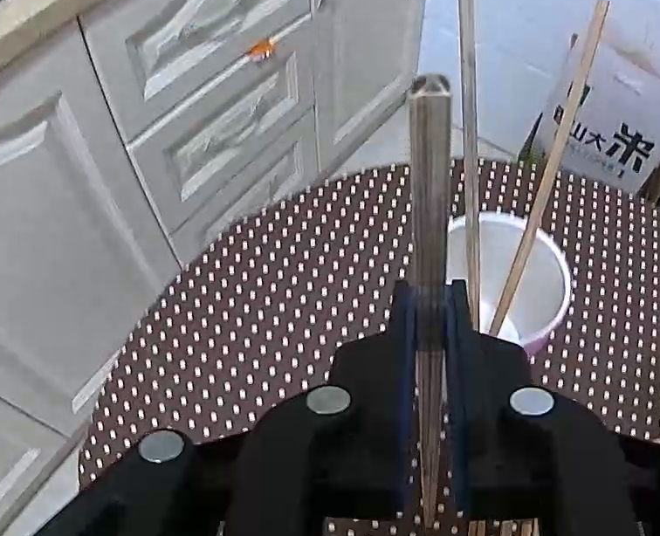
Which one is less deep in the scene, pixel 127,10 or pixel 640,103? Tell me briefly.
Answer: Pixel 127,10, I think.
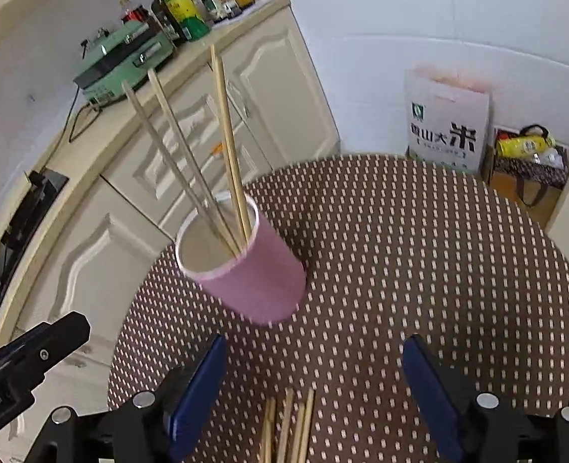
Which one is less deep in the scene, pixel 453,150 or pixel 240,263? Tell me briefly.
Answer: Pixel 240,263, I think.
